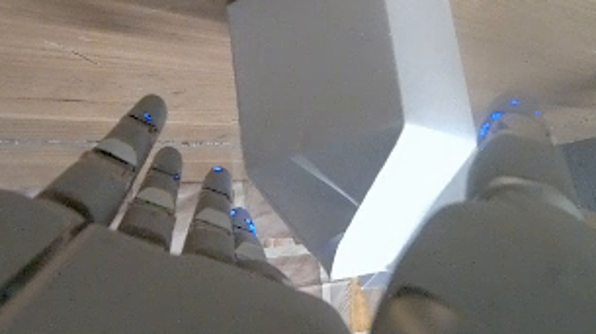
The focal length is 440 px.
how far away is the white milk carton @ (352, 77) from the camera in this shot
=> roughly 156 millimetres
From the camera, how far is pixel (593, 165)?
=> roughly 2007 millimetres
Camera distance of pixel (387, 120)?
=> roughly 147 millimetres
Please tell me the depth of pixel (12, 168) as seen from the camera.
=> roughly 476 millimetres
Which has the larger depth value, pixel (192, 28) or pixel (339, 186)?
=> pixel (192, 28)
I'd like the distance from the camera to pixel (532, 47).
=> roughly 324 millimetres
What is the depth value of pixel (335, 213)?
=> roughly 161 millimetres
